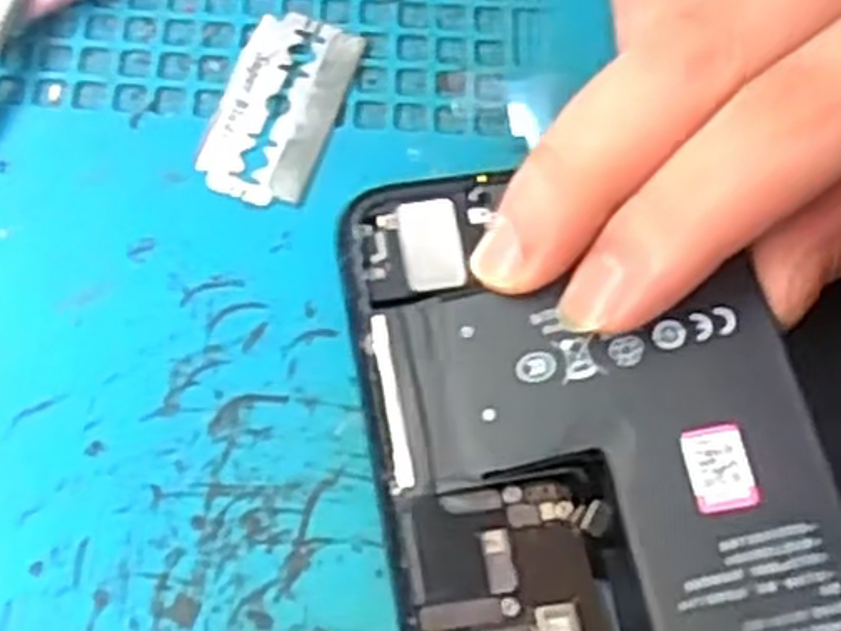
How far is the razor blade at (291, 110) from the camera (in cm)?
21.1
